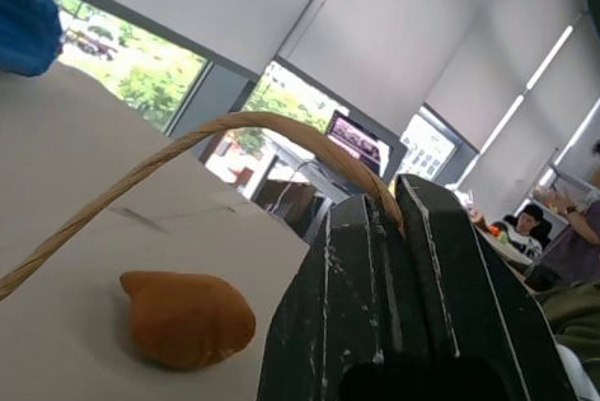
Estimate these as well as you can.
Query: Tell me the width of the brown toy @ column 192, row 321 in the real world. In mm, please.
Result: 81
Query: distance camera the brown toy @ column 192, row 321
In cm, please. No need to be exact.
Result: 32
